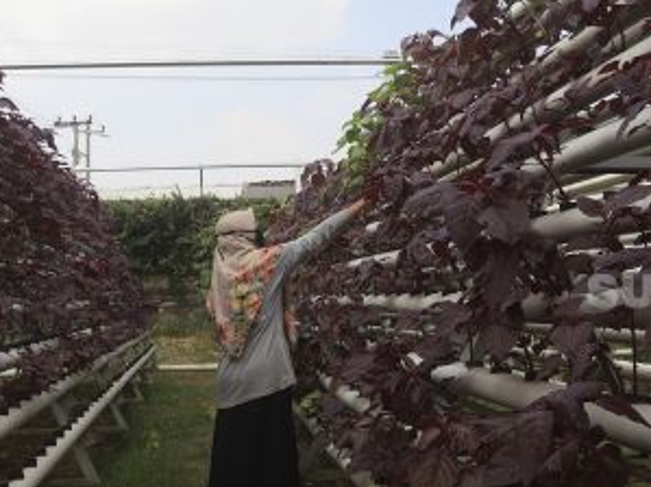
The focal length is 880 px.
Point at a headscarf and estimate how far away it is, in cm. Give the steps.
Position in the image: (238, 279)
Edges: (234, 357), (244, 209)
Apparent size = √((244 - 234)² + (357 - 209)²) = 148 px
Real size ≈ 66.6 cm
Depth = focal length × real size / apparent size = 880 × 66.6 / 148 = 396.0 cm
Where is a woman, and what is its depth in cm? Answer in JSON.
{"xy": [255, 385], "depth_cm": 385.7}
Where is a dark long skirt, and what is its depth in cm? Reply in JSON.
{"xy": [253, 475], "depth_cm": 383.6}
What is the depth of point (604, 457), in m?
1.714
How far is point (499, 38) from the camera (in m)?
2.486
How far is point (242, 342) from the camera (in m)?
3.890
